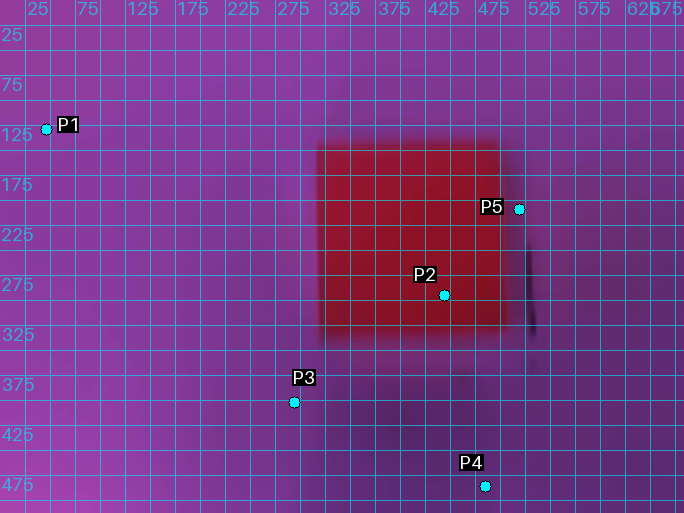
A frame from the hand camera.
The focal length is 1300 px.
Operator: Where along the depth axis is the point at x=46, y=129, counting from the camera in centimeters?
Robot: around 31 centimeters
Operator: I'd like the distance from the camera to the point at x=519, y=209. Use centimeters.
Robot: around 31 centimeters
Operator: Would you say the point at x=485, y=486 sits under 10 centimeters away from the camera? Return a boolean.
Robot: false
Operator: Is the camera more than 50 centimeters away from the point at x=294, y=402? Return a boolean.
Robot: false
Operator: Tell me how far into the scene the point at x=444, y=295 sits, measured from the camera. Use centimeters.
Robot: around 27 centimeters
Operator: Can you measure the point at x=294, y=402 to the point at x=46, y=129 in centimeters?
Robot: around 9 centimeters
